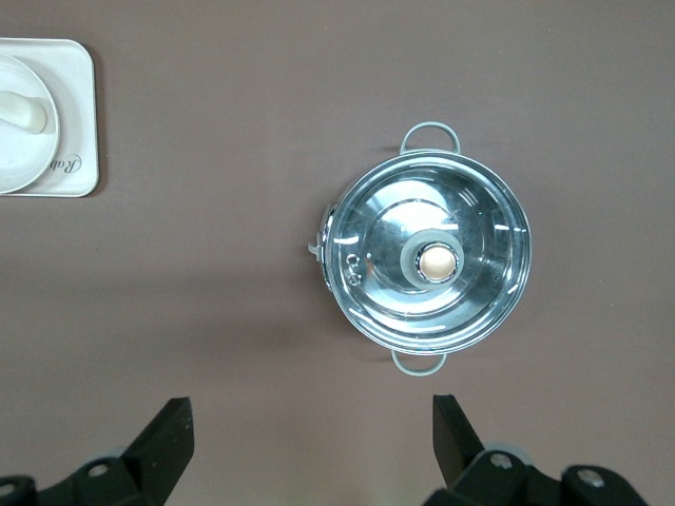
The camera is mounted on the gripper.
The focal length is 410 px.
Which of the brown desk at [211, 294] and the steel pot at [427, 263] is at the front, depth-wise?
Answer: steel pot
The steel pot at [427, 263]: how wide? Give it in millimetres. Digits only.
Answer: 242
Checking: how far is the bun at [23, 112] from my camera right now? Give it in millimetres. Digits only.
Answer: 580
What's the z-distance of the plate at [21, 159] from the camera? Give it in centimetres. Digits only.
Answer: 59.8
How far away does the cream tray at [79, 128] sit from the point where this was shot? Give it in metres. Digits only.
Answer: 0.590
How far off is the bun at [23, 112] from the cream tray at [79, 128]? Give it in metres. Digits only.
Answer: 0.077
